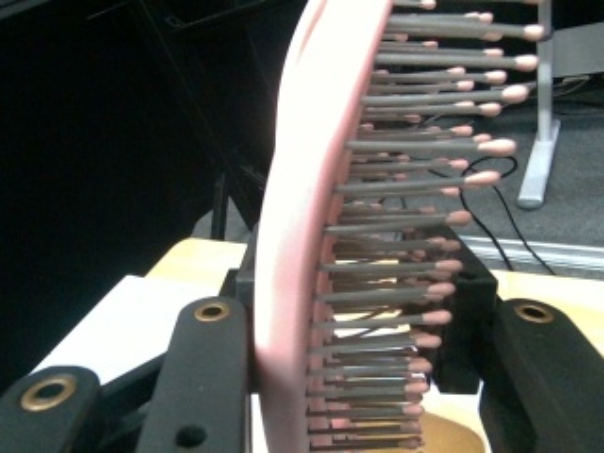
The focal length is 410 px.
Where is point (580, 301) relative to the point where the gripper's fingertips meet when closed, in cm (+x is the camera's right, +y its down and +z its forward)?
(21.0, 5.3, 20.7)

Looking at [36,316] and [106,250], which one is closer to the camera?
[36,316]

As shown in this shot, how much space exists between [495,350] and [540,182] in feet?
4.584

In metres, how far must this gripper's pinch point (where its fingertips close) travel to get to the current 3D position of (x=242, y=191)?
1.411

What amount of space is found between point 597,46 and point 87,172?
60.74 inches

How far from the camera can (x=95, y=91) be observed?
1.139 metres

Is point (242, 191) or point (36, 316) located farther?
point (242, 191)

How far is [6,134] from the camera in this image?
0.972m

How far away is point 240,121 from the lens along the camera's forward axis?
1.418 m

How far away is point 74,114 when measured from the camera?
1.102m

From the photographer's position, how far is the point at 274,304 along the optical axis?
0.063 m

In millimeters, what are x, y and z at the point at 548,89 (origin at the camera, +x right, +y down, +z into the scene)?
(812, -452, 1334)

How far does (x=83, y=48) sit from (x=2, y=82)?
23.2cm

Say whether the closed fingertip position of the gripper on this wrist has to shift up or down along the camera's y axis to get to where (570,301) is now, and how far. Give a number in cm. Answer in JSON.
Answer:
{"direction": "down", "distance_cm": 5.3}

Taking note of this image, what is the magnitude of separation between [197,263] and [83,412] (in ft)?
1.641

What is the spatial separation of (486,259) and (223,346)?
1.207 meters

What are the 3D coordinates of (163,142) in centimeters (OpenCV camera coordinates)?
(-45.9, -27.8, 135.9)

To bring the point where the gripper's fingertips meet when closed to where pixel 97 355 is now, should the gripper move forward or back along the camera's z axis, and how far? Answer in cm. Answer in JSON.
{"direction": "forward", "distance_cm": 32.0}

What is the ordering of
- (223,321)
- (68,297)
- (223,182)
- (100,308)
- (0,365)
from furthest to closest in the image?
(223,182) → (68,297) → (0,365) → (100,308) → (223,321)

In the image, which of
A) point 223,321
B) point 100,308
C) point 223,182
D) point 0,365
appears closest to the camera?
point 223,321

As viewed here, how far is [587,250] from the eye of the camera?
3.438 ft

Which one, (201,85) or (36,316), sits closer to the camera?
(36,316)

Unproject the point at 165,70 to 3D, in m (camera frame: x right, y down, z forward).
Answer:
(-0.420, -0.478, 1.260)

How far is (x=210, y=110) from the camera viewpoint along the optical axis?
4.424ft

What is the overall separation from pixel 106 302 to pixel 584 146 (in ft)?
4.984

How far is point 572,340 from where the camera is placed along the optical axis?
0.062 metres

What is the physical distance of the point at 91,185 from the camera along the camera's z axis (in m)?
1.166
